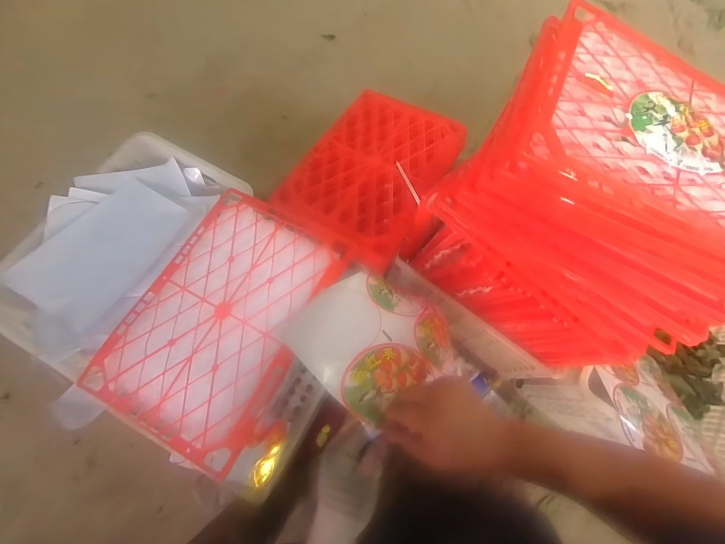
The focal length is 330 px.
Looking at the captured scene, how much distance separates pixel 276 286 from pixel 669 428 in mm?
840

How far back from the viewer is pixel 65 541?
2.885ft

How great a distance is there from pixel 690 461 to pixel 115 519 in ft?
4.379

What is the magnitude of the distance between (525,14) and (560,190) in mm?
1593

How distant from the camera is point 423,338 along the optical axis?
1.744 feet

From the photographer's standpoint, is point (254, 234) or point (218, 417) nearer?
point (218, 417)

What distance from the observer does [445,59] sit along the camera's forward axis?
4.403 feet

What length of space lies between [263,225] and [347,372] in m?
0.329

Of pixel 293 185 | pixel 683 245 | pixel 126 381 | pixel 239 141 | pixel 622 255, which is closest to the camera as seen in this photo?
pixel 683 245

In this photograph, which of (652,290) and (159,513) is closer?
(652,290)

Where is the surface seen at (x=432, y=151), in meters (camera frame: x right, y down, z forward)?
(0.165, -0.286, 0.772)

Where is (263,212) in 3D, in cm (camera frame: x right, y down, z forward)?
(-18.8, -11.3, 62.0)

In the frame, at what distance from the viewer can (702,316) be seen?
0.485 m

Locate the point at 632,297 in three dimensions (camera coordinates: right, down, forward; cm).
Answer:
(42.8, 4.0, 51.7)

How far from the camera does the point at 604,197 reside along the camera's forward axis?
41.6 cm

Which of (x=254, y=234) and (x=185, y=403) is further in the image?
(x=254, y=234)

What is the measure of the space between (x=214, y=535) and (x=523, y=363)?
2.398ft

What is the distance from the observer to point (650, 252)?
17.36 inches

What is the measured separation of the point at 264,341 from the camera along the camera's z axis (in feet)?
1.776

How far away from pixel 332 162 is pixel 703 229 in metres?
0.643

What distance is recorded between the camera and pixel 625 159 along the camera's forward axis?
0.427 m

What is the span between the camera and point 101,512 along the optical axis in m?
0.879

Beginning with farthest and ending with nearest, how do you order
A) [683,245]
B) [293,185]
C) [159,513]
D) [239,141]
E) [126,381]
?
[239,141] → [159,513] → [293,185] → [126,381] → [683,245]
